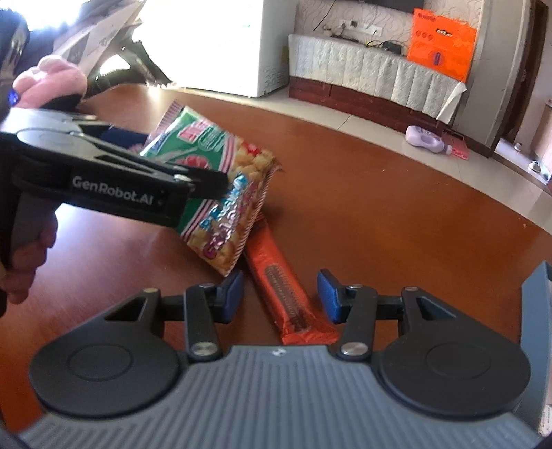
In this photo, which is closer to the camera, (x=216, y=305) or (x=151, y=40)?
(x=216, y=305)

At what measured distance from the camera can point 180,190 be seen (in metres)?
0.12

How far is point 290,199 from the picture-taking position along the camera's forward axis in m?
0.24

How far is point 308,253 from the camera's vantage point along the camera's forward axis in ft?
0.66

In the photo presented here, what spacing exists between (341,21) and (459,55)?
99.5 cm

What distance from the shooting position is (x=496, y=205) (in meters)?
0.27

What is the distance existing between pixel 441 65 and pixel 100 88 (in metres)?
1.85

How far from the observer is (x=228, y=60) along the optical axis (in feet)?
5.19

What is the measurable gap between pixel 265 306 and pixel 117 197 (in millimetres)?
112

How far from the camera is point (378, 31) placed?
150.1 centimetres

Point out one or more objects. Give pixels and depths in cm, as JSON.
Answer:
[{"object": "orange-red wrapped bar", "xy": [290, 294], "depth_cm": 15.5}]

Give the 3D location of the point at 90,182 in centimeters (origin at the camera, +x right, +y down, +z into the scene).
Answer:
(-8.2, -1.2, 8.8)

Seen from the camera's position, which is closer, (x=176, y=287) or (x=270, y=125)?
(x=176, y=287)

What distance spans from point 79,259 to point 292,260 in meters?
0.19

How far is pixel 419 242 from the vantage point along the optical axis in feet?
0.70

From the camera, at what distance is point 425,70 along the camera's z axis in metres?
1.20

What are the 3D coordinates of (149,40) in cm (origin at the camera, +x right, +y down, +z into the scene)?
(-118.4, -153.5, 169.5)

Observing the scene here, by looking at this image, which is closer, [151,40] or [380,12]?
[380,12]
